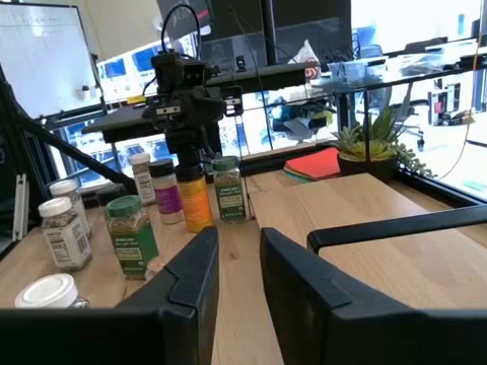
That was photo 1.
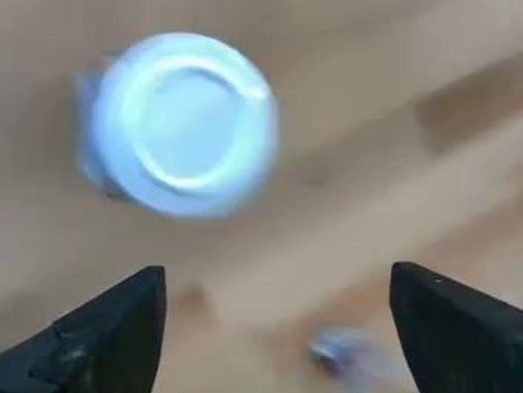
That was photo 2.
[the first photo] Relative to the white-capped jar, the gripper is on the right.
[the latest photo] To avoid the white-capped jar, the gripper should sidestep right.
